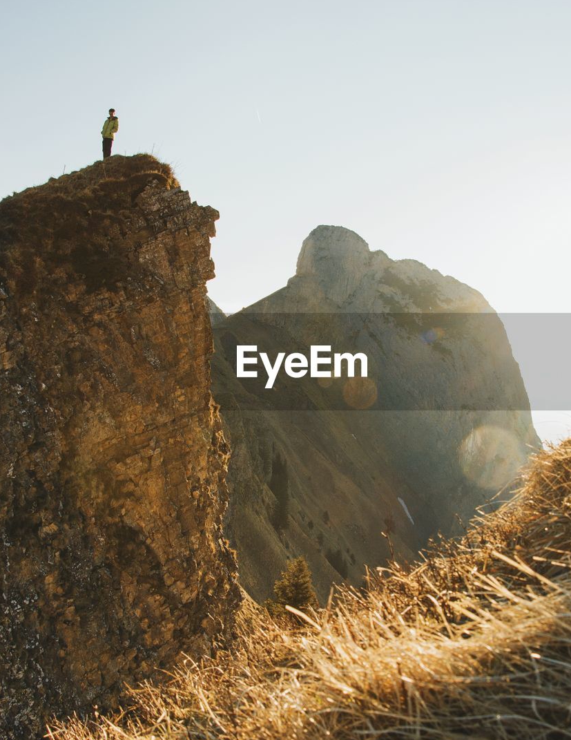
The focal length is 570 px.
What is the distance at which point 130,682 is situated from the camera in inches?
564

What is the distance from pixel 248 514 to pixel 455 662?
4285 cm

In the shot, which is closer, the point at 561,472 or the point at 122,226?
the point at 561,472

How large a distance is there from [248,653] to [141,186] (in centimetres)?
1521

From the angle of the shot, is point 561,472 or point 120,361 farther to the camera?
point 120,361

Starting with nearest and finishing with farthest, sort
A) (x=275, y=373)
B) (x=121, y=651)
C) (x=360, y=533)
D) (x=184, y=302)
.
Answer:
(x=121, y=651) < (x=184, y=302) < (x=360, y=533) < (x=275, y=373)

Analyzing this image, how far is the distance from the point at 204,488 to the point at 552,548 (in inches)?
604

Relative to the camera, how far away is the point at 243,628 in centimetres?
576

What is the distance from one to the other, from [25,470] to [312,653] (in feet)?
39.5

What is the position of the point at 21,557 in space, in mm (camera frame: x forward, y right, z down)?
(12835, -5835, 4131)

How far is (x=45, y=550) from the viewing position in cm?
1334

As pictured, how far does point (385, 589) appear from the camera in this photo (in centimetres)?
403

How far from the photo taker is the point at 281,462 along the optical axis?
56.8 m

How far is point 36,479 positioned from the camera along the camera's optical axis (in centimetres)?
1364

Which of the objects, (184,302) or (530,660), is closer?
(530,660)

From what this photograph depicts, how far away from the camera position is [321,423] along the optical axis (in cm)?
7643

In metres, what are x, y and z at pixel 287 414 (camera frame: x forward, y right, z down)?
(70.82, 0.28, 5.58)

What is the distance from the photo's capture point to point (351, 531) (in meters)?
62.6

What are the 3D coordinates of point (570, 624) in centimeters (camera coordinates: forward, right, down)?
(227, 116, 103)

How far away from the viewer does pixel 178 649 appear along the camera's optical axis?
52.7ft

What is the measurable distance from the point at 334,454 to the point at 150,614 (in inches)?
2328

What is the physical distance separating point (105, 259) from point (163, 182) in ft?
10.9

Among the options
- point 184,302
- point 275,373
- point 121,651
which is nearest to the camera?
point 121,651
